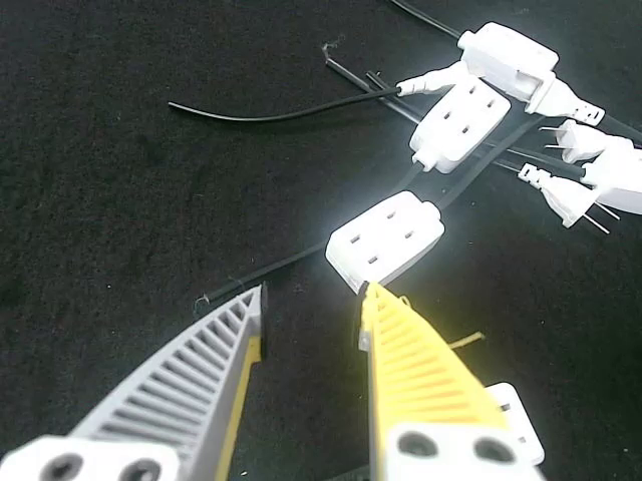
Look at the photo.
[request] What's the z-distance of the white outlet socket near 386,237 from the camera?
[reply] about 19.9 cm
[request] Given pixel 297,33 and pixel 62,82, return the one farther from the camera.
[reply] pixel 297,33
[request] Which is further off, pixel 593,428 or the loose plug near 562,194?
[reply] the loose plug near 562,194
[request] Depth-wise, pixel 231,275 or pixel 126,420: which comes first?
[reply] pixel 126,420
